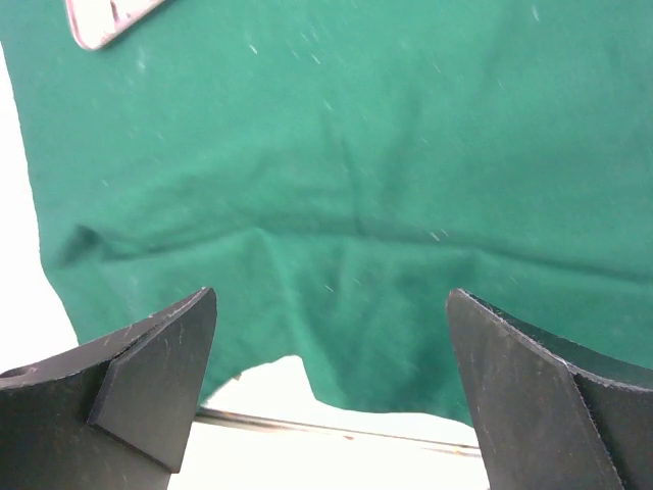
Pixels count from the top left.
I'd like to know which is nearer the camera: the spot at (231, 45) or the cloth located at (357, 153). The cloth located at (357, 153).
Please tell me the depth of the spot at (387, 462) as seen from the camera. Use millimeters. 275 millimeters.
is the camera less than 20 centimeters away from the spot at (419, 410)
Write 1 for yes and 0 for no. 0
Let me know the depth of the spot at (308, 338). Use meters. 0.297 meters.
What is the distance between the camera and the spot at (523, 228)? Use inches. 8.6 inches.
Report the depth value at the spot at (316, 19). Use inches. 10.4 inches.
